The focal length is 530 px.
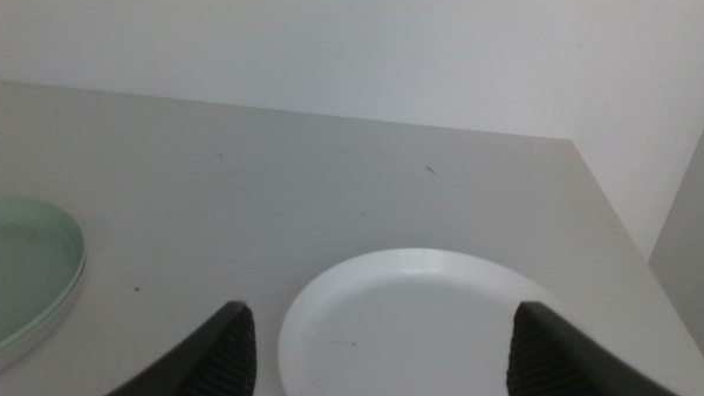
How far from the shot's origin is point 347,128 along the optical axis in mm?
623

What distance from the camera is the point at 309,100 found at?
2.154ft

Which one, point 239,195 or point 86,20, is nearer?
point 239,195

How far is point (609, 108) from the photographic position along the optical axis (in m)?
0.628

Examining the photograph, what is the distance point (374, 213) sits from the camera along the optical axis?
47.2 centimetres

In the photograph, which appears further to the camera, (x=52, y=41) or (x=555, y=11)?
(x=52, y=41)

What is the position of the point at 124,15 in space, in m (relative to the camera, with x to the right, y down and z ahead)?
(-0.266, -0.213, 0.625)

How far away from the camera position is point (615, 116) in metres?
0.633

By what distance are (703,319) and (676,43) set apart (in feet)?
1.053

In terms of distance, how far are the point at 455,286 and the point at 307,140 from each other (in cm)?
26.9

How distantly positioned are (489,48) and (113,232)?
0.437m

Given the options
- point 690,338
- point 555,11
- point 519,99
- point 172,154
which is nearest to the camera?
point 690,338

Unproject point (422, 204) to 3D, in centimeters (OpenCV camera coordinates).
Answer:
(6.5, 0.6, 49.2)

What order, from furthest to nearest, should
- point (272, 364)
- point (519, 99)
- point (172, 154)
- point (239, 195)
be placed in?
point (519, 99) → point (172, 154) → point (239, 195) → point (272, 364)

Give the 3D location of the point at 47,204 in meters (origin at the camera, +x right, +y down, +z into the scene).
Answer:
(-0.233, 0.005, 0.411)

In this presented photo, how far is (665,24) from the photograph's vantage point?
0.571 m

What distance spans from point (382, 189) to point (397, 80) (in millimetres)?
183

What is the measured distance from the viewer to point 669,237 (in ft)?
2.306

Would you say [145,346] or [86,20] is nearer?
[145,346]

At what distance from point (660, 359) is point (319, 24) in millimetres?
466

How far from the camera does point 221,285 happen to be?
377 millimetres

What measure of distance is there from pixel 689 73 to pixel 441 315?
456mm

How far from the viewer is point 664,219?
70.3 cm
